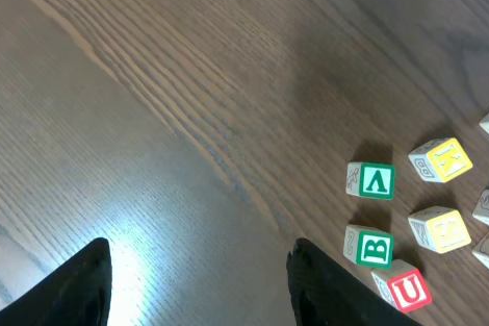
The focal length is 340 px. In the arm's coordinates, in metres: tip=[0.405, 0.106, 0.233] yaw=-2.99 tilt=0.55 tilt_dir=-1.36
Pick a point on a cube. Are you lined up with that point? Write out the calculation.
Cube: at (372, 179)
Where the gripper would land: (204, 197)
Offset right in the picture ≈ 0.148 m
Offset up in the picture ≈ 0.019 m
Picture right, in the arm's axes = (cos(yaw), sin(yaw)) = (cos(-2.99), sin(-2.99)) = (-0.989, -0.151)
Picture up, in the arm's axes = (-sin(yaw), cos(yaw)) = (0.151, -0.989)
Move = offset right × picture right + offset up × picture up = 0.148 × (-0.989, -0.151) + 0.019 × (0.151, -0.989) = (-0.144, -0.041) m
New position = tip + move = (0.405, 0.106) + (-0.144, -0.041) = (0.261, 0.065) m
Length of the move = √((-0.144)² + (-0.041)²) = 0.150 m
Lined up (within 0.02 m)? 0.150 ≥ 0.02, so no
